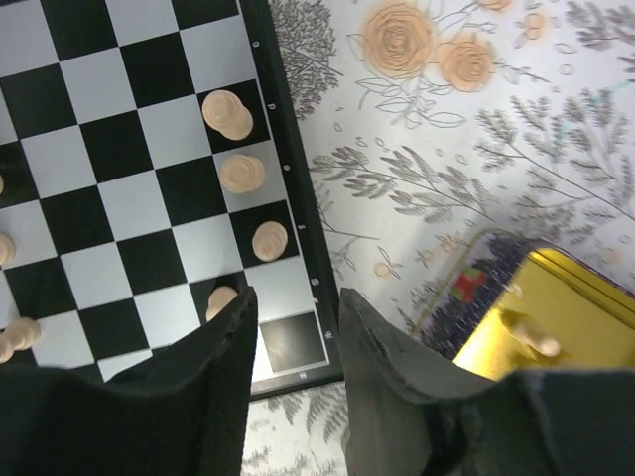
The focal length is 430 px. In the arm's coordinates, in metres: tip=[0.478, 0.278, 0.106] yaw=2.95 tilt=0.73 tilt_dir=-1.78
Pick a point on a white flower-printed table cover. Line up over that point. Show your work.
White flower-printed table cover: pixel (515, 114)
Where the gripper would land: (299, 254)
Offset right in the image ~ 0.122 m
Offset up in the image ~ 0.077 m
Image right, in the arm's axes = (cos(yaw), sin(yaw)) = (cos(2.95), sin(2.95)) = (-0.982, 0.190)
Image up, in the arm's axes = (-sin(yaw), cos(yaw)) = (-0.190, -0.982)
Move = offset right * image right + offset up * image up = 0.122 * (-0.982, 0.190) + 0.077 * (-0.190, -0.982) = (-0.134, -0.052) m
Goal = tip + move = (0.478, 0.278) + (-0.134, -0.052) = (0.344, 0.226) m
Length of the move = sqrt((-0.134)**2 + (-0.052)**2) = 0.144 m
Lined up already (within 0.02 m)? 0.144 >= 0.02, so no
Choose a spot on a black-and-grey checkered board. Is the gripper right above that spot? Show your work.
Black-and-grey checkered board: pixel (70, 78)
Where the gripper would land: (299, 254)
Offset right in the image ~ -0.116 m
Offset up in the image ~ 0.092 m
Image right, in the arm's axes = (cos(yaw), sin(yaw)) = (cos(2.95), sin(2.95)) = (-0.982, 0.190)
Image up, in the arm's axes = (-sin(yaw), cos(yaw)) = (-0.190, -0.982)
Move = offset right * image right + offset up * image up = -0.116 * (-0.982, 0.190) + 0.092 * (-0.190, -0.982) = (0.096, -0.112) m
Goal = tip + move = (0.478, 0.278) + (0.096, -0.112) = (0.574, 0.166) m
Length of the move = sqrt(0.096**2 + (-0.112)**2) = 0.148 m
Lined up (within 0.02 m)? 0.148 >= 0.02, so no
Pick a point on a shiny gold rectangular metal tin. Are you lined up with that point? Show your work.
Shiny gold rectangular metal tin: pixel (614, 334)
Where the gripper would land: (299, 254)
Offset right in the image ~ 0.191 m
Offset up in the image ~ -0.053 m
Image right, in the arm's axes = (cos(yaw), sin(yaw)) = (cos(2.95), sin(2.95)) = (-0.982, 0.190)
Image up, in the arm's axes = (-sin(yaw), cos(yaw)) = (-0.190, -0.982)
Move = offset right * image right + offset up * image up = 0.191 * (-0.982, 0.190) + (-0.053) * (-0.190, -0.982) = (-0.177, 0.088) m
Goal = tip + move = (0.478, 0.278) + (-0.177, 0.088) = (0.301, 0.366) m
Length of the move = sqrt((-0.177)**2 + 0.088**2) = 0.198 m
Lined up (within 0.02 m)? 0.198 >= 0.02, so no
